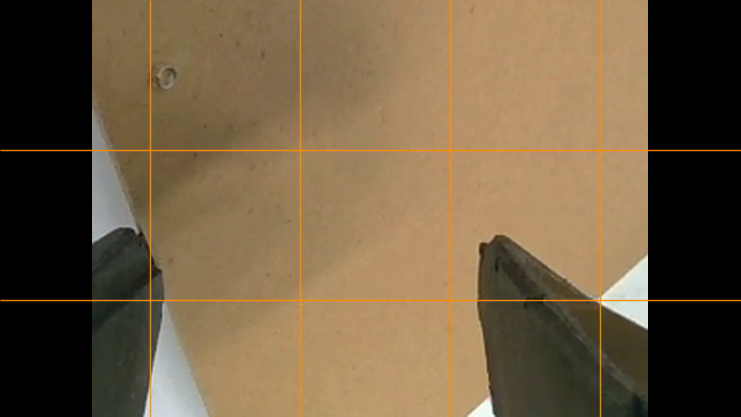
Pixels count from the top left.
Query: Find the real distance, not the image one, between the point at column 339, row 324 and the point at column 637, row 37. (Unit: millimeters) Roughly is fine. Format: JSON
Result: {"estimate_mm": 137}
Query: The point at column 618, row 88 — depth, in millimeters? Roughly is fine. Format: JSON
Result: {"estimate_mm": 284}
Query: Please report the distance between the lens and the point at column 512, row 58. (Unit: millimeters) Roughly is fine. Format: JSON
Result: {"estimate_mm": 235}
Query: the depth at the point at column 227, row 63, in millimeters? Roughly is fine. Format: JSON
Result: {"estimate_mm": 172}
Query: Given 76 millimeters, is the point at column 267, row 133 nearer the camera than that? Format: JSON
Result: {"estimate": false}
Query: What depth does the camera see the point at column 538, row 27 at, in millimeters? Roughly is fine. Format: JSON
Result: {"estimate_mm": 236}
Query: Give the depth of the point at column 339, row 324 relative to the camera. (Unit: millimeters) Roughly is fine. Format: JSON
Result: {"estimate_mm": 249}
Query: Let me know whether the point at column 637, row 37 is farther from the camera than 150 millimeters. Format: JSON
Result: {"estimate": true}
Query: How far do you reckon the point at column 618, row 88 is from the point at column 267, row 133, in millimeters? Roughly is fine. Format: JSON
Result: {"estimate_mm": 147}
